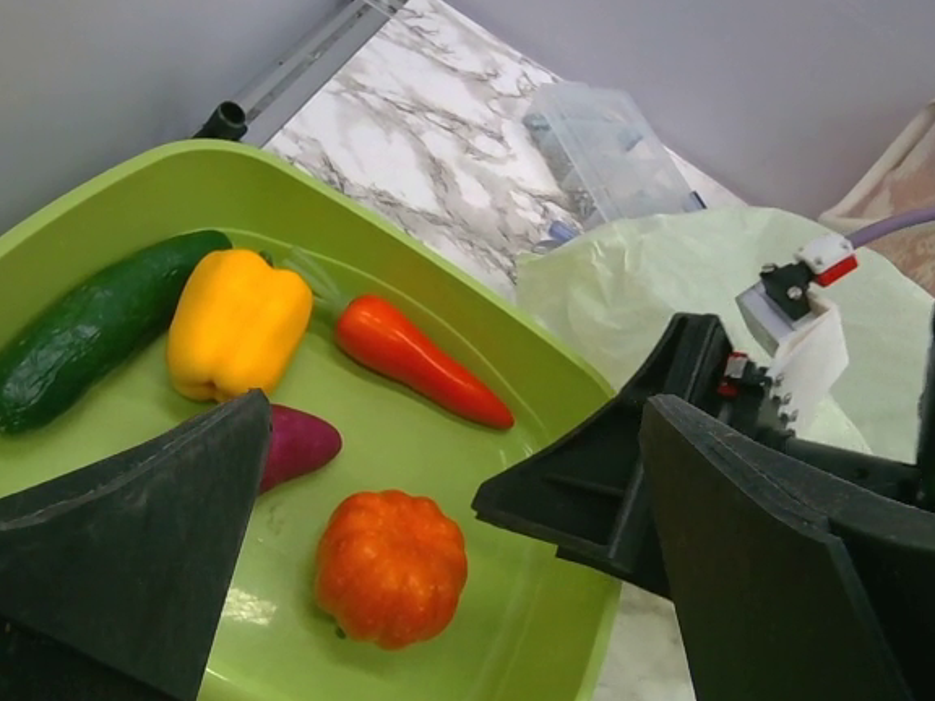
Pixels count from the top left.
Input: A card covers exactly one half of the image, left or right. Which half must it be if the yellow pepper near (244, 312) is hidden?
Output: left
Input: In a 1x2 grid whose cells are indexed by decreasing x, which cell contains the purple sweet potato near (305, 442), column 0 or column 1?
Output: column 1
